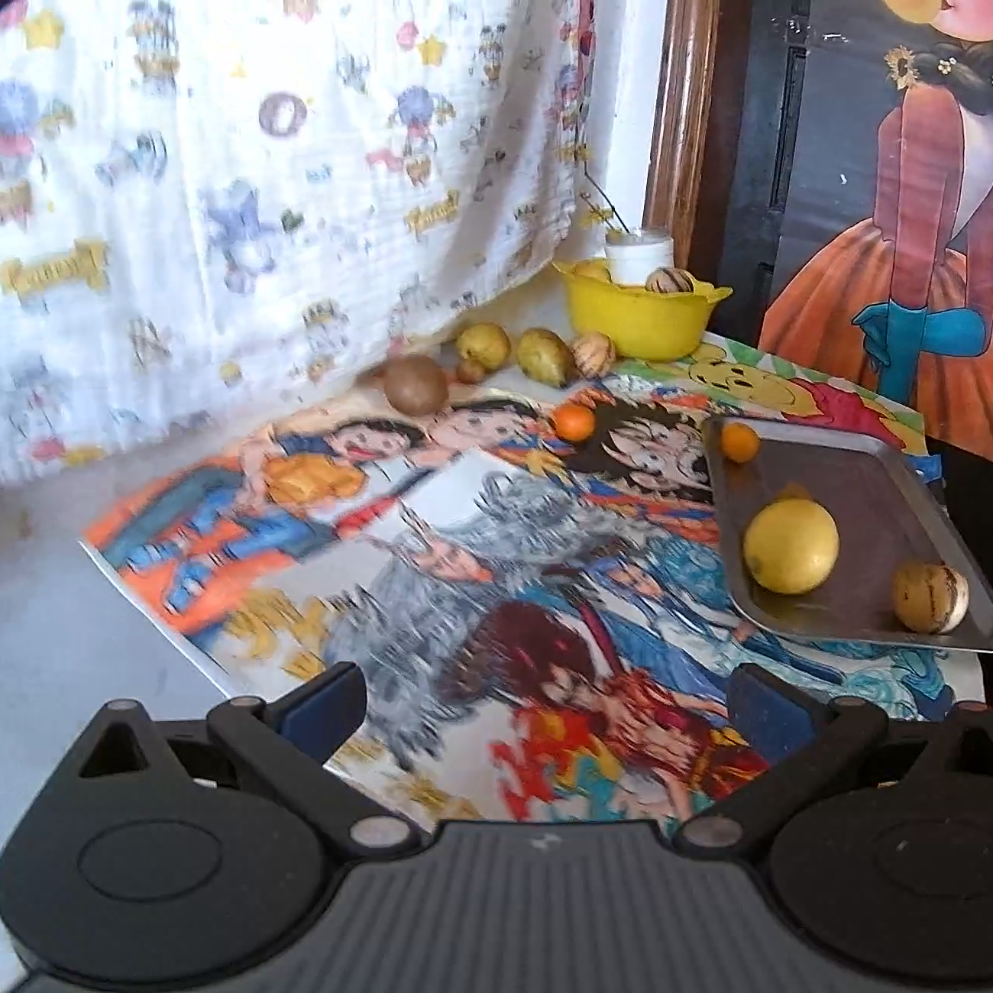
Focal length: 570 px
If I put my fingers on the left side of the glossy cartoon poster, from the camera's view, are they between the glossy cartoon poster and the big smooth yellow fruit at (792, 545)?
=> no
Looking at the front of a transparency of this image, is the glossy cartoon poster on the right or left of the big smooth yellow fruit at (792, 545)?
=> left
Where, right or left, would the printed cloth at (237, 192) be in a left-right mirrored copy of the picture?
=> right
If the camera were focused on the big smooth yellow fruit at (792, 545), would switching to the brown round fruit at (416, 383) mean focusing nearer?
=> no
